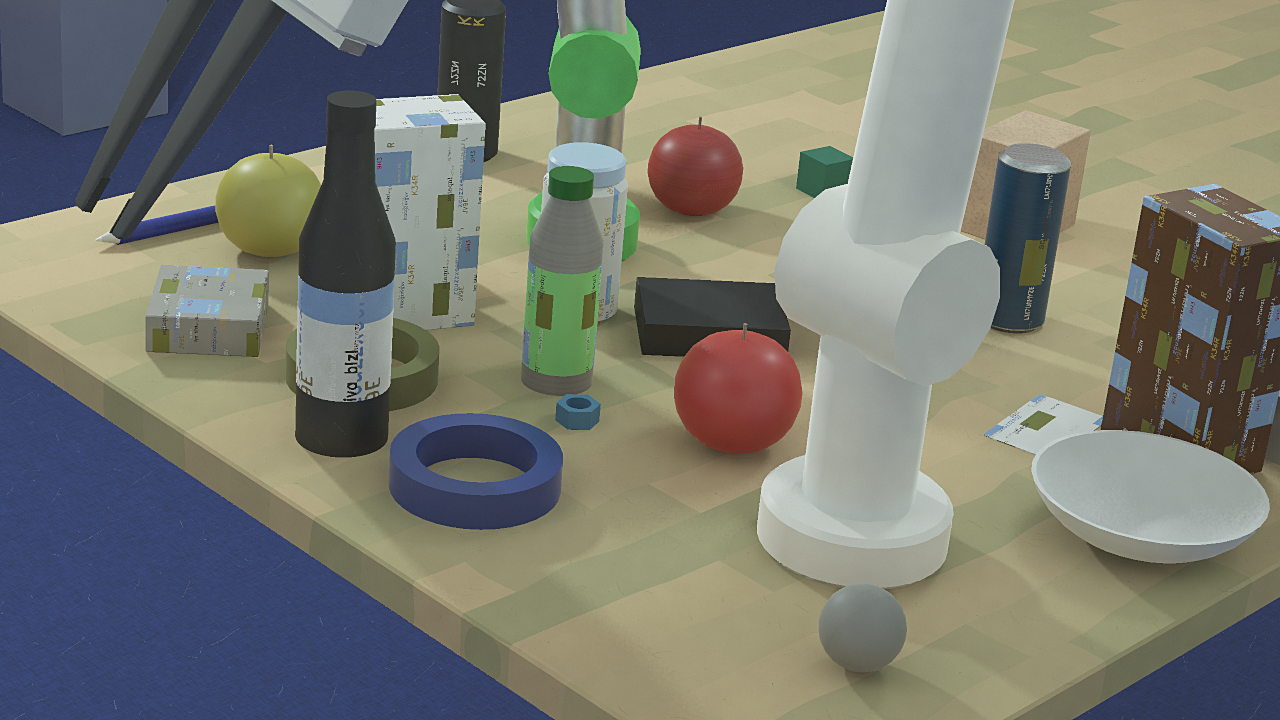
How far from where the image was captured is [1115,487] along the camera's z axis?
1.556 m

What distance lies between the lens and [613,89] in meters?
1.769

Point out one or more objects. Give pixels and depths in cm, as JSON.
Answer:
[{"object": "can", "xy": [1026, 231], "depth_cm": 174.1}, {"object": "box", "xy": [703, 312], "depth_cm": 170.8}]

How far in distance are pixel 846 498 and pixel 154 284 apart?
0.585 m

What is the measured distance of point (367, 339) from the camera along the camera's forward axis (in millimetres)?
1493

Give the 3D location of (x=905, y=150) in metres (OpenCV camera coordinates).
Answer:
(0.149, -0.117, 1.339)

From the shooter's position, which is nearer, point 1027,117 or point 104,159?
point 104,159

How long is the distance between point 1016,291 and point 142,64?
0.901m

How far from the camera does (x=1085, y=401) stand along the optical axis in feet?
5.531

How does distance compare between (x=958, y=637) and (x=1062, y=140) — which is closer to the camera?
(x=958, y=637)

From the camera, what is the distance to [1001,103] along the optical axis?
7.397ft

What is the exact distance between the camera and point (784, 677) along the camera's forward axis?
4.379 ft

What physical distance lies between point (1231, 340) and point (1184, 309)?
0.038 m

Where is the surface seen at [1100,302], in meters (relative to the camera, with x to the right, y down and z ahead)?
(0.356, -0.044, 1.847)

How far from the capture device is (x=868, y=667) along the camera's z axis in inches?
52.28

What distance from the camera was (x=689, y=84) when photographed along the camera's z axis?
7.321 ft

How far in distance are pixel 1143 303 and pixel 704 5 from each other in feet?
11.545

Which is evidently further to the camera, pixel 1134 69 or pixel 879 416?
pixel 1134 69
